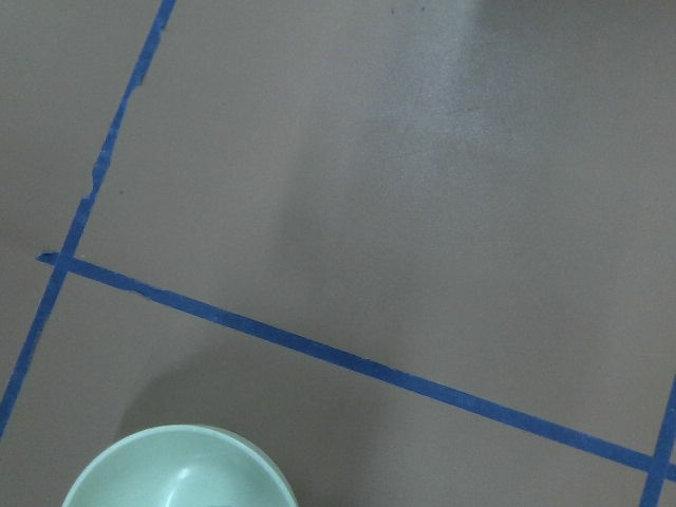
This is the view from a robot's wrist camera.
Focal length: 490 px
The range from the camera to the spot at <85, 247> is 32.9 centimeters.
The distance separating the spot at <392, 82> and the spot at <449, 237> is roughly 11.2 centimeters.
The camera is separated from the spot at <545, 223> by 31.5 centimeters.
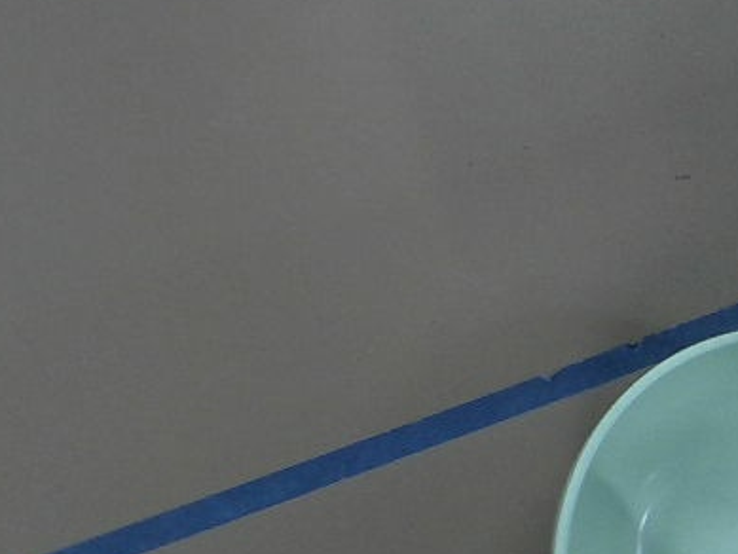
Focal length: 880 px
The range from the camera to the spot at <653, 202> is 31.3 centimeters.
The distance separating the spot at <503, 454> and the spot at <710, 461> is roughly 6.6 centimeters.
The camera is separated from the spot at <389, 334> by 30.3 centimeters.
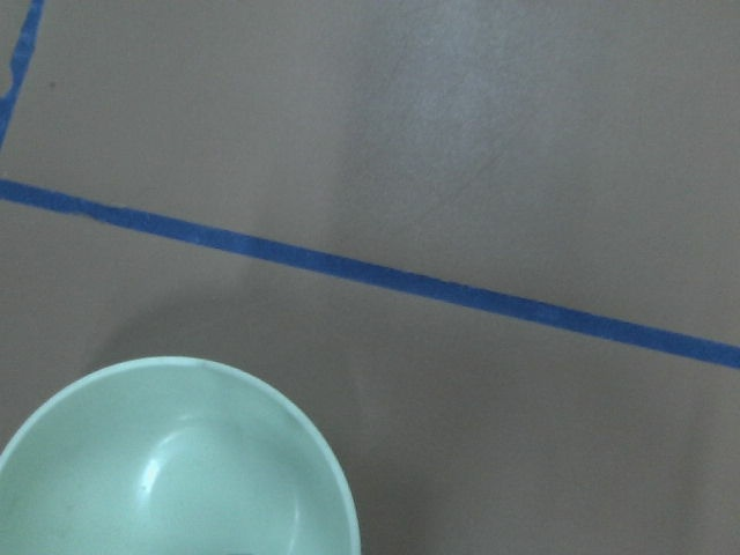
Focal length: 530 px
The range from the camera to the spot at <100, 230> is 25.3 centimeters.
The distance separating the spot at <100, 230> and the spot at <591, 273> is roughly 23.1 centimeters.
The camera is separated from the spot at <591, 273> by 24.7 centimeters.
